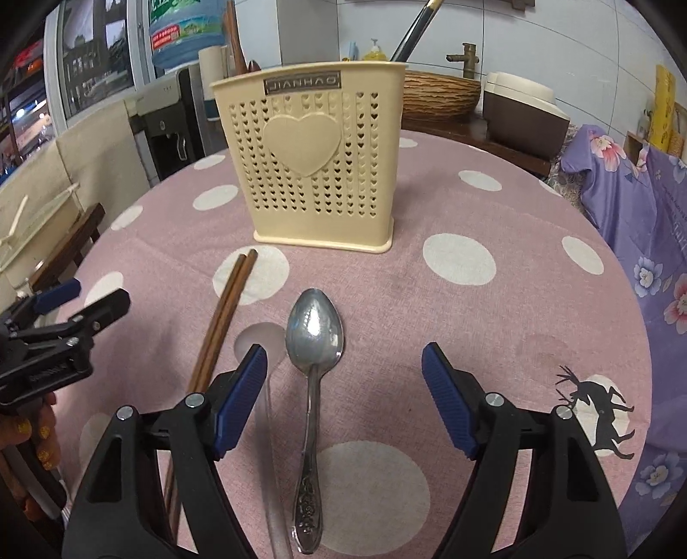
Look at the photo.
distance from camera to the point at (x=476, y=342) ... 163 mm.
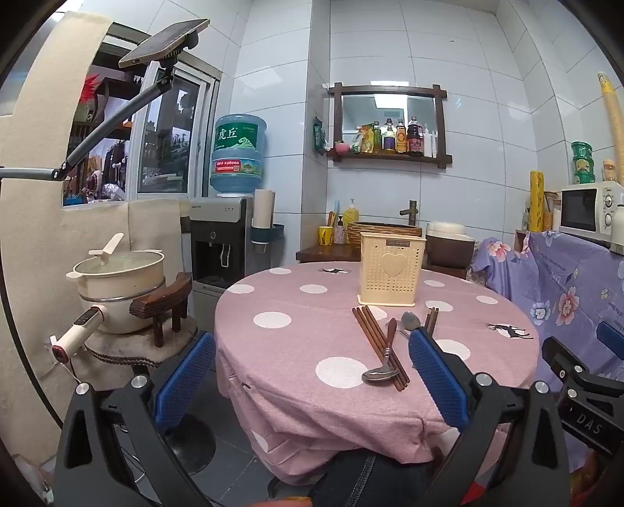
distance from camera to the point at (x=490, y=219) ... 1179 mm.
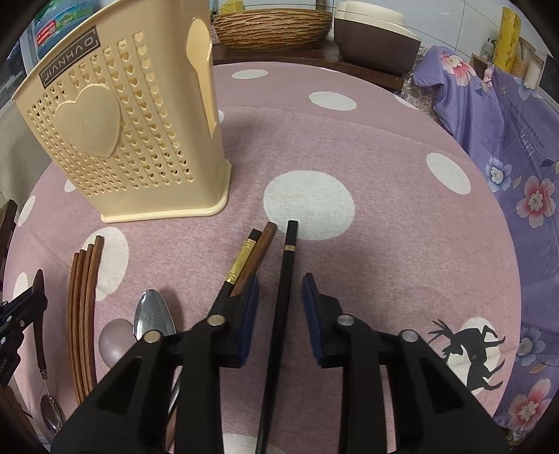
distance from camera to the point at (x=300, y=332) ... 114 mm.
